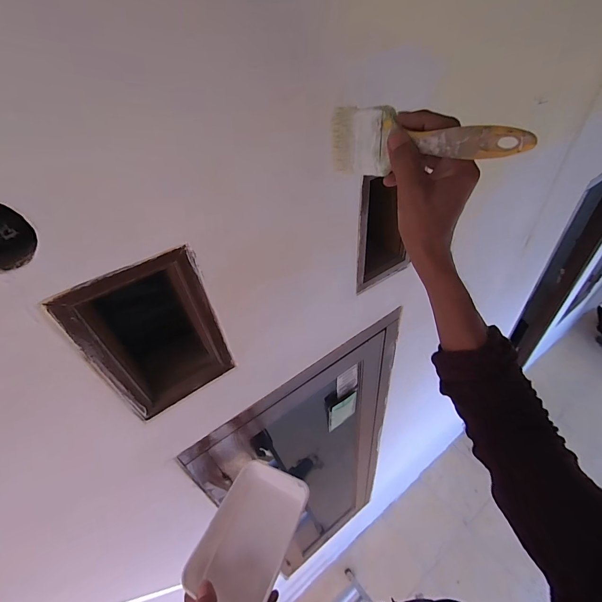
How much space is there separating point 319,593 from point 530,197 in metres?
2.450

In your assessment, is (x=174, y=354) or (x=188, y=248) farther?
(x=174, y=354)

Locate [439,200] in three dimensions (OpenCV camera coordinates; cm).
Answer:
(12.4, -8.9, 28.8)

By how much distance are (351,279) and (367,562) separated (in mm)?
2329

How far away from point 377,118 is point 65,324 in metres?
0.394

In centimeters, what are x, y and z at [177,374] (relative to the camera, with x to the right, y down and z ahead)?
(-19.7, 11.6, 51.1)

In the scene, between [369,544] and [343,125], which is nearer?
[343,125]

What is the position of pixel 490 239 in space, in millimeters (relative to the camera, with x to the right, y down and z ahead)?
(850, -275, 1444)

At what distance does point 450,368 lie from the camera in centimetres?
36.6

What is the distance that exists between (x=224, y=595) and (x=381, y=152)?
557 mm

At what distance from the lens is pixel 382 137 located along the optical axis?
0.313 m

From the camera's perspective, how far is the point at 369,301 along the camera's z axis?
2.255ft

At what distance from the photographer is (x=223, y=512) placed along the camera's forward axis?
455 mm

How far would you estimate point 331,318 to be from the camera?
0.667 metres

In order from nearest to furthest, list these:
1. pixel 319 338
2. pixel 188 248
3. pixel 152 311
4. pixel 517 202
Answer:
1. pixel 188 248
2. pixel 152 311
3. pixel 319 338
4. pixel 517 202

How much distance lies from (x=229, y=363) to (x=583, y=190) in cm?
145.5

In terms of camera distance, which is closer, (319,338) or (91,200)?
(91,200)

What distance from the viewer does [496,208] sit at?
4.267 ft

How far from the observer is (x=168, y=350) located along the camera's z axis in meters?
0.505

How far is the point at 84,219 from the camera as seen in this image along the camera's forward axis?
19.36 inches

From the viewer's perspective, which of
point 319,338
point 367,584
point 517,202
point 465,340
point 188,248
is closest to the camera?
point 465,340

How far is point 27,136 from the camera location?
0.429 meters
